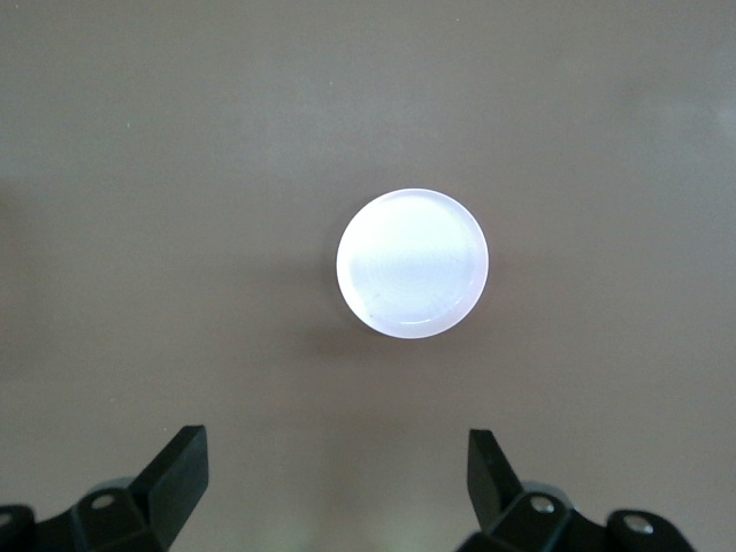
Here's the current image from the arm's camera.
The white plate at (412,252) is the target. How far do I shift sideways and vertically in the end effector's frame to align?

right 6.6 centimeters and up 4.6 centimeters

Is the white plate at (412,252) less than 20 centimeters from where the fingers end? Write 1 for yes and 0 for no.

0

